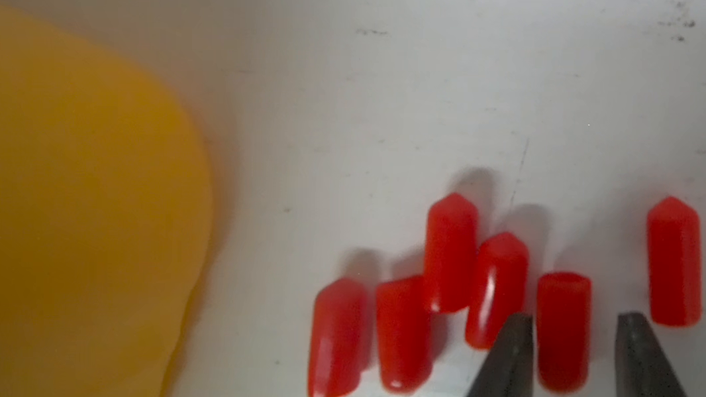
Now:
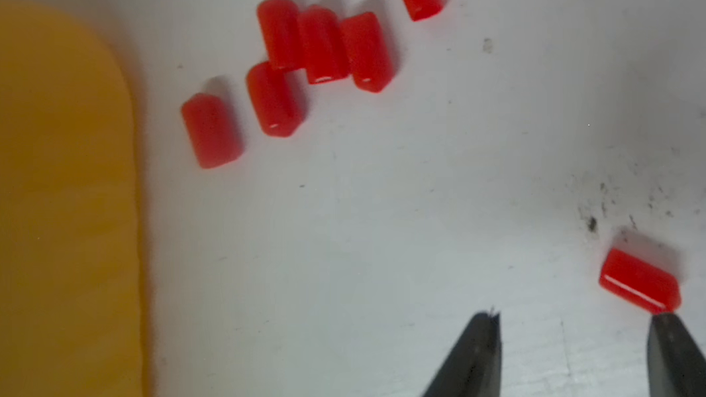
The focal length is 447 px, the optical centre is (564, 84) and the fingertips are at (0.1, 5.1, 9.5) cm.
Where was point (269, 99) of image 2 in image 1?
[401, 338]
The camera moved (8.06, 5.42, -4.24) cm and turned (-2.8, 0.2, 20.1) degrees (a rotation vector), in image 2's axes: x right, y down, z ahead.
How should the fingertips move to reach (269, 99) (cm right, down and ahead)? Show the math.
Match in image 1: (401, 338)
Lens distortion: small
With the camera's turn undone = (401, 338) rotated by (2.8, -0.2, -20.1) degrees = (495, 350)
Disparity in y = 350 - 99 = 251 px
Pixels from centre = 350 - 84 = 266 px
Depth = (focal length × move down - pixels from centre × move ahead) / disparity = (447 × 5.42 - 266 × (-4.24)) / 251 = (2422.74 - (-1127.84)) / 251 = 3550.58 / 251 = 14.1 cm
Right of the camera = (x - centre x) × depth / focal length = (269 - 564) × 14.1 / 447 = -9.3 cm
Down from the camera = (y - centre y) × depth / focal length = (99 - 84) × 14.1 / 447 = 0.5 cm
From the fingertips = (right, down, depth) - fingertips = (-9.3, 0.5, 14.1) - (0.1, 5.1, 9.5) = (-9.4, -4.6, 4.6) cm
Between the fingers? no
